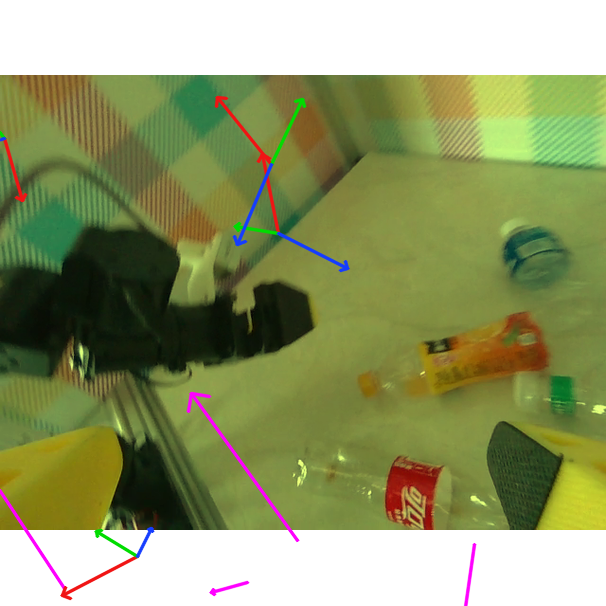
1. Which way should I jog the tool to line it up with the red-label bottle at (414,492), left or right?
Easy: right.
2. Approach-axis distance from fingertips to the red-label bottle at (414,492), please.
That'd be 6.2 inches.
